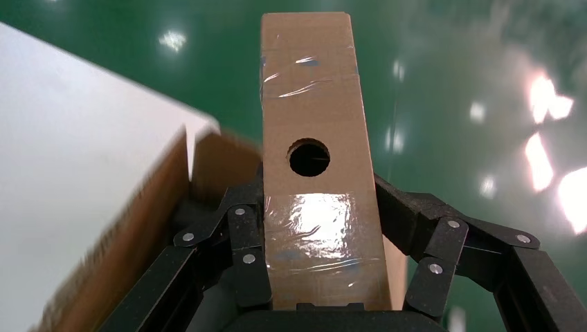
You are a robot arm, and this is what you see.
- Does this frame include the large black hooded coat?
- No.
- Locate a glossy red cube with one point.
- I can't see the glossy red cube here.
